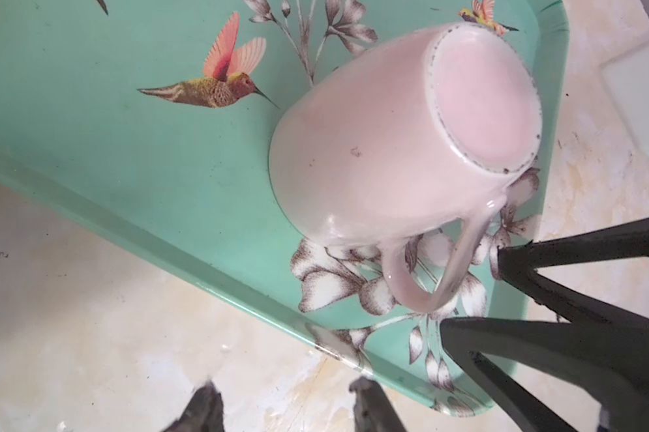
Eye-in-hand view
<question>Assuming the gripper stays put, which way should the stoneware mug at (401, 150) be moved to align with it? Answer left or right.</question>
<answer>left</answer>
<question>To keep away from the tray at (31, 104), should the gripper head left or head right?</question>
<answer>right</answer>
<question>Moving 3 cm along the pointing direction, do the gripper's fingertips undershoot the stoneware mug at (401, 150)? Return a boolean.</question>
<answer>true</answer>
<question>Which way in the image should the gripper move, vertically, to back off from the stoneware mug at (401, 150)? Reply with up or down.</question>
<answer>down</answer>
